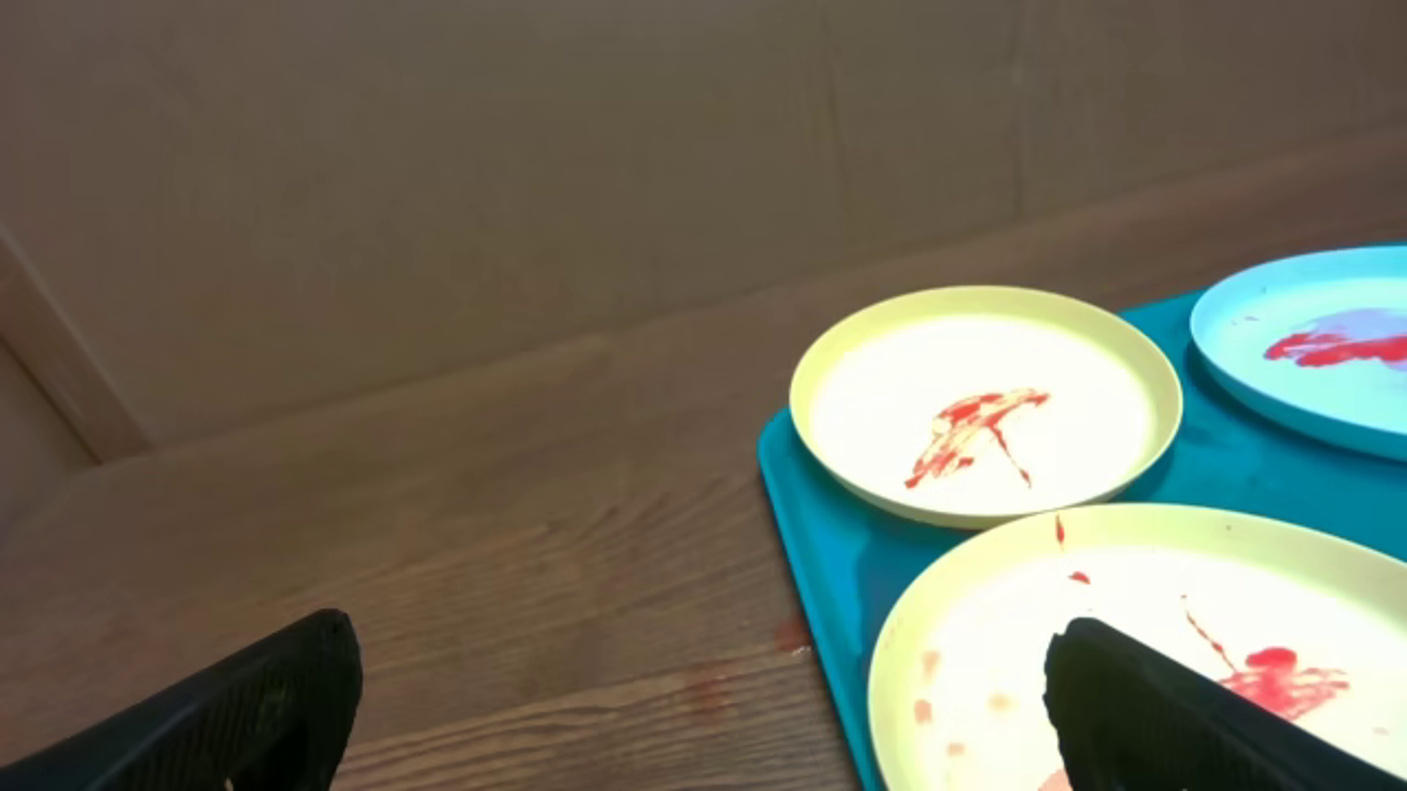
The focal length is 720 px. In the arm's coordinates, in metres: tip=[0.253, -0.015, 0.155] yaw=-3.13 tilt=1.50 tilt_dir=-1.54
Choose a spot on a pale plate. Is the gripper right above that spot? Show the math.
Pale plate: pixel (935, 348)
Spot straight below the gripper: below the picture
Offset right in the picture: about 0.106 m
Offset up in the picture: about 0.312 m
Picture right, in the arm's axes = (cos(yaw), sin(yaw)) = (cos(-3.13), sin(-3.13)) = (-1.000, -0.012)
Picture up, in the arm's axes = (-sin(yaw), cos(yaw)) = (0.012, -1.000)
Move = offset right * picture right + offset up * picture up = 0.106 * (-1.000, -0.012) + 0.312 * (0.012, -1.000) = (-0.102, -0.313) m
Goal = tip + move = (0.253, -0.015) + (-0.102, -0.313) = (0.151, -0.328) m
Length of the move = sqrt((-0.102)^2 + (-0.313)^2) = 0.329 m
Lined up (within 0.02 m)? 0.329 >= 0.02, so no
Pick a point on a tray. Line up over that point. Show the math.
Tray: pixel (1243, 464)
Spot straight below the gripper: below the picture
Offset right in the picture: about 0.207 m
Offset up in the picture: about 0.191 m
Picture right, in the arm's axes = (cos(yaw), sin(yaw)) = (cos(-3.13), sin(-3.13)) = (-1.000, -0.012)
Picture up, in the arm's axes = (-sin(yaw), cos(yaw)) = (0.012, -1.000)
Move = offset right * picture right + offset up * picture up = 0.207 * (-1.000, -0.012) + 0.191 * (0.012, -1.000) = (-0.205, -0.193) m
Goal = tip + move = (0.253, -0.015) + (-0.205, -0.193) = (0.048, -0.208) m
Length of the move = sqrt((-0.205)^2 + (-0.193)^2) = 0.282 m
Lined up to begin with (within 0.02 m)? 0.282 >= 0.02, so no
